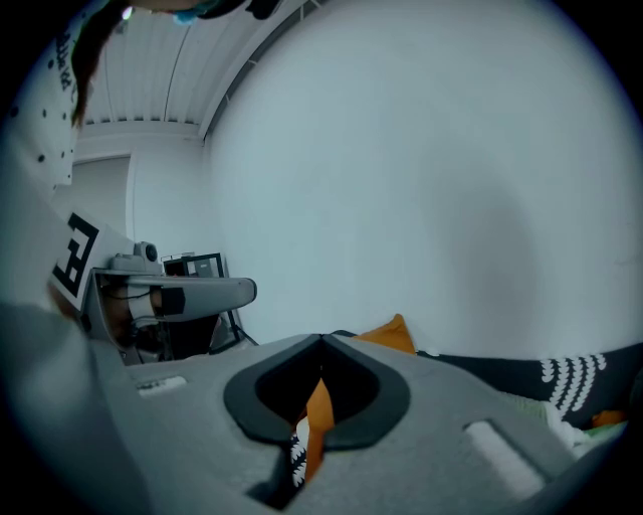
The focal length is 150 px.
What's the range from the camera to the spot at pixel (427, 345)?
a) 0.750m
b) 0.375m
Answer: b) 0.375m
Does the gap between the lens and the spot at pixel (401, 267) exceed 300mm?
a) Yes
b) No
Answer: a) Yes
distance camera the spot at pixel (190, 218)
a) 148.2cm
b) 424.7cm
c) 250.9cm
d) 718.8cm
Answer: a) 148.2cm
